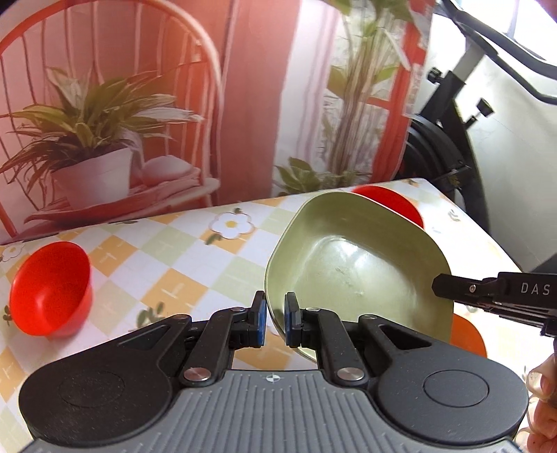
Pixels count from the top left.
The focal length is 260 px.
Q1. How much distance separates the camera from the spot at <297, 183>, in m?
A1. The depth is 0.557 m.

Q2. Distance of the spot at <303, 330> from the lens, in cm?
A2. Approximately 10.1 cm.

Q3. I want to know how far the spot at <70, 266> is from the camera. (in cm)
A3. 23.0 cm from the camera.

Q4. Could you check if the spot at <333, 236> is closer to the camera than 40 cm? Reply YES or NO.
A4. YES.

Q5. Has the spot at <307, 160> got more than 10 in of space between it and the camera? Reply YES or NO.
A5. YES.

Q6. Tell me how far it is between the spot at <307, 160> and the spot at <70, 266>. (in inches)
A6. It's about 18.6 in.

